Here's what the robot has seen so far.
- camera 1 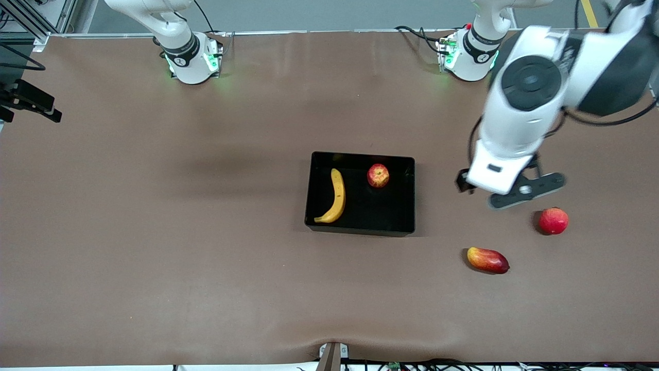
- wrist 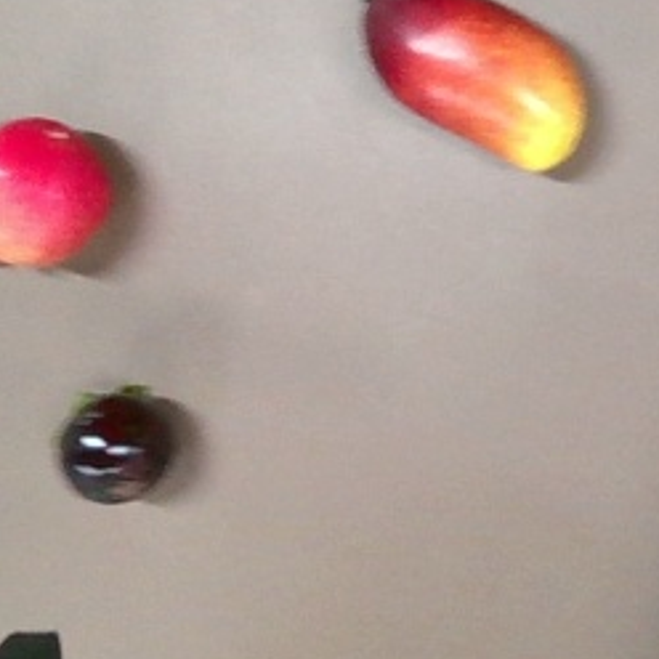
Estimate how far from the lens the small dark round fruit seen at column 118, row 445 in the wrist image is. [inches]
21 in
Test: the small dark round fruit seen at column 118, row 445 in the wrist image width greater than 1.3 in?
yes
